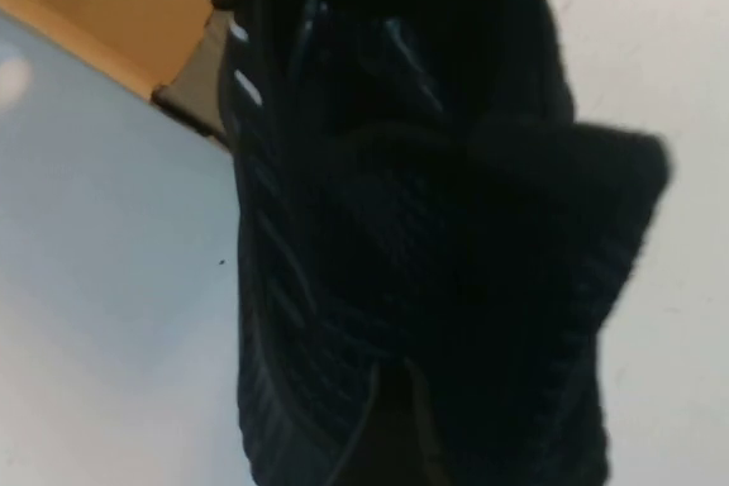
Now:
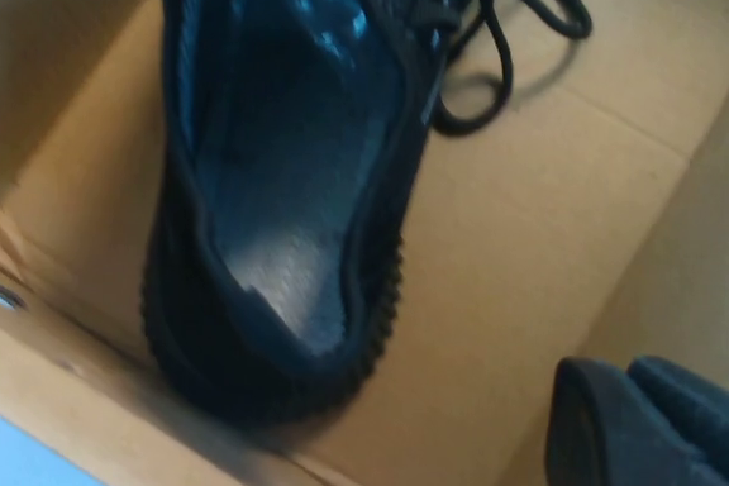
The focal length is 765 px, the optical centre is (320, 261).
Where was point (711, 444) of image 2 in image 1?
on the gripper
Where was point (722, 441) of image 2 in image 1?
on the gripper
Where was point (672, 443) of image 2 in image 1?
on the gripper
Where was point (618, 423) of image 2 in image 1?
on the gripper
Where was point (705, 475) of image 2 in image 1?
on the gripper
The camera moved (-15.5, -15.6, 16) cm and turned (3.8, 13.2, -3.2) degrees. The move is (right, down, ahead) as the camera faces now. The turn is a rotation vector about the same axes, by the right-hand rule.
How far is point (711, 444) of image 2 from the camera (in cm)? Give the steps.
Same point in image 1: it moves with the camera, so can't triangulate
Depth ≈ 8.7 cm
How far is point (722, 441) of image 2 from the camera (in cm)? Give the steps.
Same point in image 1: it moves with the camera, so can't triangulate
Depth ≈ 8.7 cm
